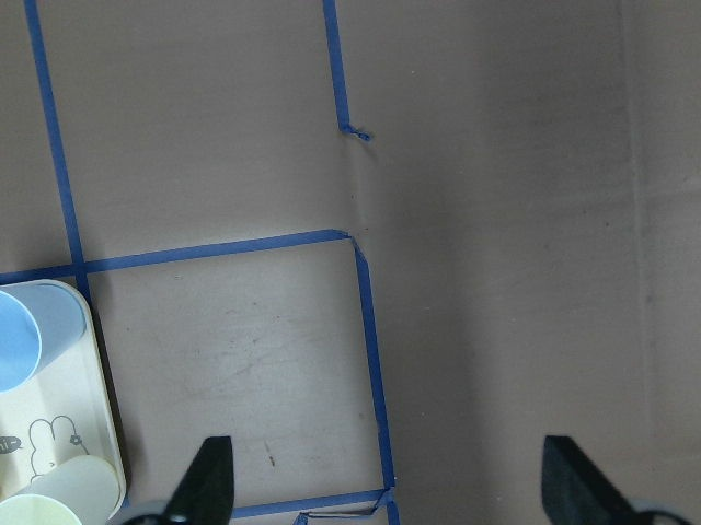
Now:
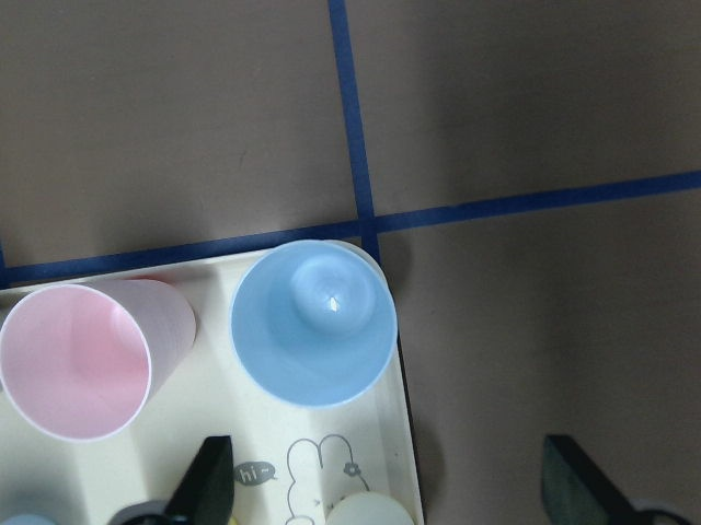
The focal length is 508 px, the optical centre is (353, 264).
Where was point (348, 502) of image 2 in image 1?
[71, 462]
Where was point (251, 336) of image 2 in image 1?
out of view
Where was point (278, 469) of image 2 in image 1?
[23, 441]
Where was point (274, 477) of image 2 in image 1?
[20, 447]
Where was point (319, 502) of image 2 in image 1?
[53, 464]
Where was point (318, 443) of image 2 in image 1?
[50, 422]
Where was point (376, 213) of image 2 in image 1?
[85, 260]
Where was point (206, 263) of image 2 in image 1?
out of view
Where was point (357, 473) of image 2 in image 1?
[79, 442]
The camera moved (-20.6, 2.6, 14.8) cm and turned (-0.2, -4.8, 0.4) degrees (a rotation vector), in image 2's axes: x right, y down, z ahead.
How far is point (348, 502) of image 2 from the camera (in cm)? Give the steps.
Same point in image 1: (71, 462)
Lens distortion: small
With the camera's turn undone = (71, 462) rotated by (0.2, 4.8, -0.4) degrees = (126, 454)
Parallax in x = 126 - 348 = -222 px
Pixels from centre = 126 - 353 = -227 px
Depth = (focal length * move right - pixels from centre * move ahead) / parallax = (508 * (-20.6) - (-227) * 14.8) / (-222) = (-10464.8 - (-3359.6)) / (-222) = -7105.2 / (-222) = 32.0 cm
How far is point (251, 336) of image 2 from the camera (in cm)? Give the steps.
Same point in image 1: out of view, so can't triangulate
Depth by eye: about 24.7 cm
